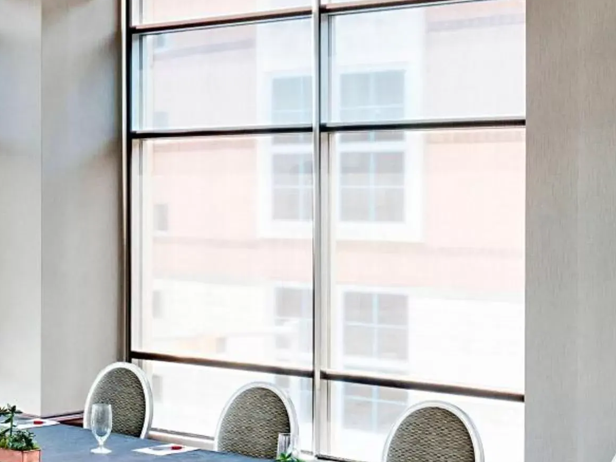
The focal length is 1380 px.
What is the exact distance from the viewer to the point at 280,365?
8.65m

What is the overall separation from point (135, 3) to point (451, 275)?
3.02m

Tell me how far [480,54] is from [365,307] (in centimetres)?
162

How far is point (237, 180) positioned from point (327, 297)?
3.30 feet

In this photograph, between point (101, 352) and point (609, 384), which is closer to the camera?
point (609, 384)

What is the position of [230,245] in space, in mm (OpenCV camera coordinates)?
(-497, 91, 8856)

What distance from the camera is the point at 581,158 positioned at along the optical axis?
6.93 m

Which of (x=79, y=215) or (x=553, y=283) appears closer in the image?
(x=553, y=283)

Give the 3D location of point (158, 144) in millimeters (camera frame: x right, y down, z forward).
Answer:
(-1002, -579, 9255)

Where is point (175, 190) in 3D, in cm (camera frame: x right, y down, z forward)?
(-88, -27, 916)

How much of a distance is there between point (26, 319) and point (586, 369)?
379cm

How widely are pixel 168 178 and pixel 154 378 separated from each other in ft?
4.46

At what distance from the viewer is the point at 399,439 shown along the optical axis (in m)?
5.25

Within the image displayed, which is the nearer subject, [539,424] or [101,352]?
[539,424]

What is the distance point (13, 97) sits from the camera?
9025mm

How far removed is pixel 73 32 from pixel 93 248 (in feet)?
4.75

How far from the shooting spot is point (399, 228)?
8047 mm

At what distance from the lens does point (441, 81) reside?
7.83m

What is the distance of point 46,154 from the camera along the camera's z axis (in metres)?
8.90

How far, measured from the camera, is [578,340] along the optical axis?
6986 mm

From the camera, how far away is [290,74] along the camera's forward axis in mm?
8502
